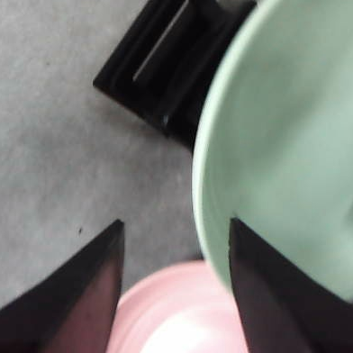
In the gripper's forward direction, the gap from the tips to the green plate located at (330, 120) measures 10.4 cm.
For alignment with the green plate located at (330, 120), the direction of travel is right.
